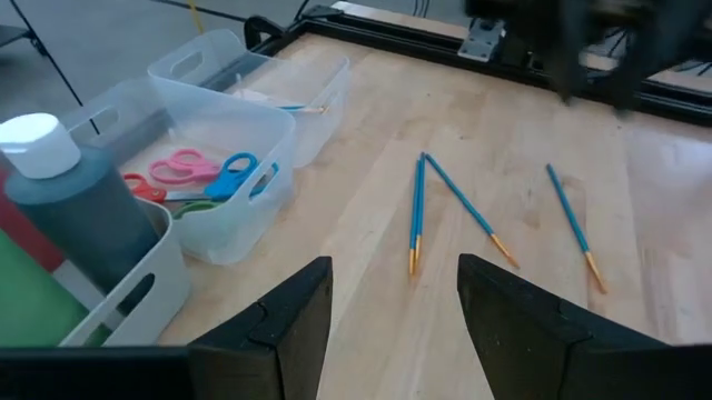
What depth would a depth sensor at the camera report for the point at (x=38, y=289)? In centimeters, please. Return JSON.
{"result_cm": 18.7}

What depth would a depth sensor at the camera report for the point at (x=453, y=223)? In centimeters, please. Return JSON.
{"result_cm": 36.5}

What depth would a depth sensor at the camera report for the point at (x=88, y=78)? In centimeters, please. Return JSON.
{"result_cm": 212.4}

What depth would a depth sensor at the camera report for the point at (x=635, y=185)? In centimeters, please. Return JSON.
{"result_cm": 41.9}

